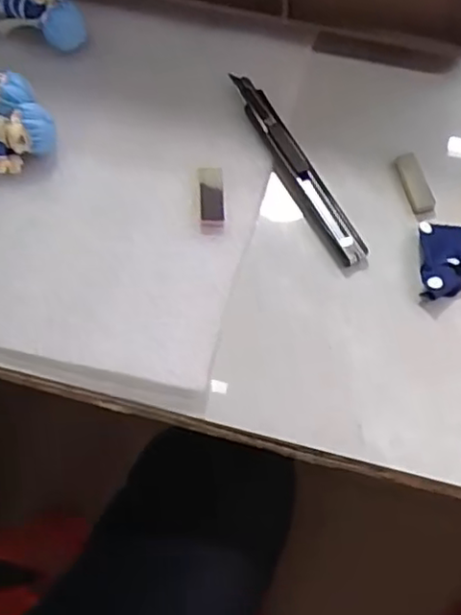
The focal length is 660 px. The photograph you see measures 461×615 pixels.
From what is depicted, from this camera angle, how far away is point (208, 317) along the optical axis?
35.6 cm

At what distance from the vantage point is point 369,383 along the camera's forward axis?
0.340 meters

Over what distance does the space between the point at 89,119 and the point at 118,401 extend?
0.183m

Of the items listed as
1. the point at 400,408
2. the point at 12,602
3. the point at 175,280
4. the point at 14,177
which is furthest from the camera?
the point at 12,602

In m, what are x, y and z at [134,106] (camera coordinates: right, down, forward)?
(-0.058, -0.124, 0.433)

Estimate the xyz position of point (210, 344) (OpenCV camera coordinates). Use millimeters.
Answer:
(-10, 20, 348)

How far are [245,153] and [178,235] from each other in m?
0.066

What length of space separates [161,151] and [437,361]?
21.0cm

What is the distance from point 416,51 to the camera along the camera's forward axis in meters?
0.415

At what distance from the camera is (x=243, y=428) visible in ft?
1.100

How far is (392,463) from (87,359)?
164 mm

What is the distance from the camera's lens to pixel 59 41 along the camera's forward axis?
0.437 m

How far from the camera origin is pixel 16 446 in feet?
3.262

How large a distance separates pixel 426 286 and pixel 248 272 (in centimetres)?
9.8

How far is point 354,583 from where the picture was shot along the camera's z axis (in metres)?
1.034

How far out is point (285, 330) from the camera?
1.162 ft

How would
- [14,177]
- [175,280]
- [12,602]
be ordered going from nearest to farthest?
[175,280], [14,177], [12,602]

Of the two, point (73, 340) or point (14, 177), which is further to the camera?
point (14, 177)

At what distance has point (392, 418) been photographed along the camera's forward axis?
0.329m

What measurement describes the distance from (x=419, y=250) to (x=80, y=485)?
0.784m

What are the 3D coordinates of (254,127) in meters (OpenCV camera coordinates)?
(0.015, -0.106, 0.403)

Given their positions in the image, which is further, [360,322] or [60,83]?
[60,83]

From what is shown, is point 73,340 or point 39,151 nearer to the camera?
point 73,340
